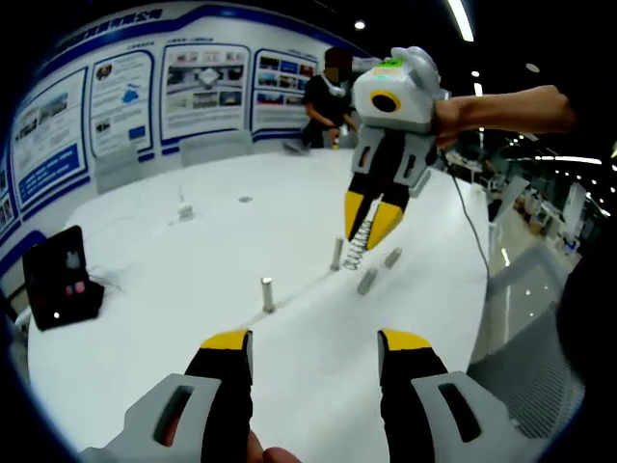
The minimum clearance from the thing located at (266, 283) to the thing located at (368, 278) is 4.8 inches.
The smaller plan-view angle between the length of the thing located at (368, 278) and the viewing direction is 32 deg.
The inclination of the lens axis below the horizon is 32 deg.
